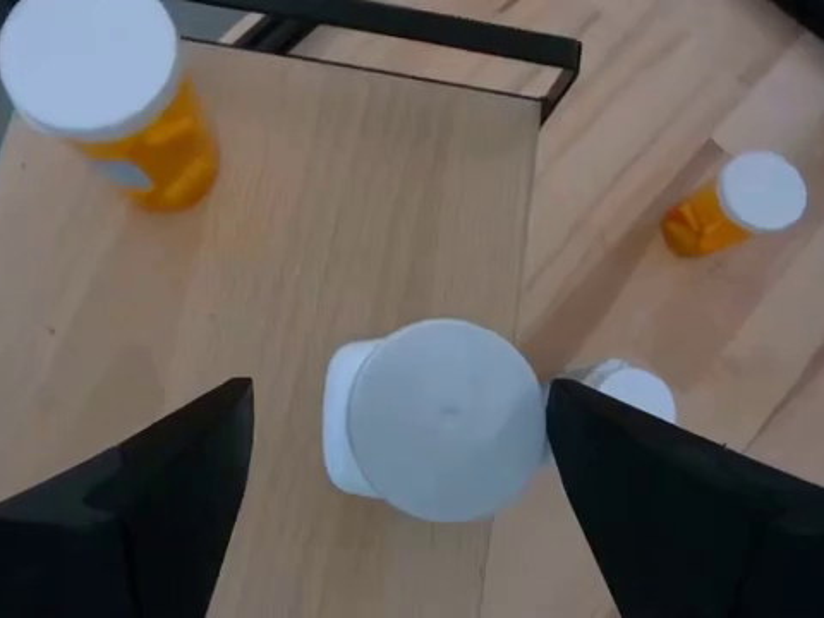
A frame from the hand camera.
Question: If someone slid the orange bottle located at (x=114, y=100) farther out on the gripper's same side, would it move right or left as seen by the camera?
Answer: left

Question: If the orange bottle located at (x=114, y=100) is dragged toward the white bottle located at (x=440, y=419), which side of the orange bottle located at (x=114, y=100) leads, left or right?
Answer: right

